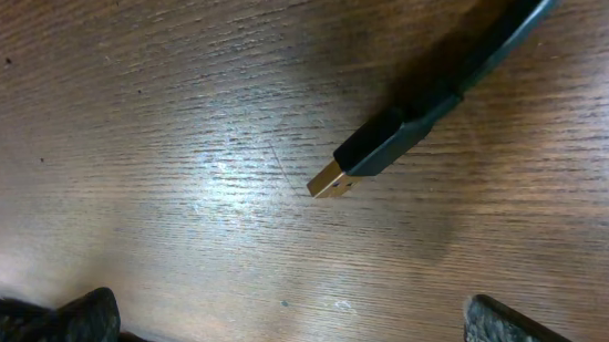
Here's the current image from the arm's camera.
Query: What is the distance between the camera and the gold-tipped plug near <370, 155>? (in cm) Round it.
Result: 8 centimetres
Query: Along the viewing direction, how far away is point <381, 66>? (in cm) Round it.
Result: 8 centimetres
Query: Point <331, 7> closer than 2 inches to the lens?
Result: nope
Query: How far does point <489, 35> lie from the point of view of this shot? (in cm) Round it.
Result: 7 centimetres
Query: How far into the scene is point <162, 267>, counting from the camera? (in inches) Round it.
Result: 7 inches
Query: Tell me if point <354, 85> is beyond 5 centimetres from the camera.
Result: yep
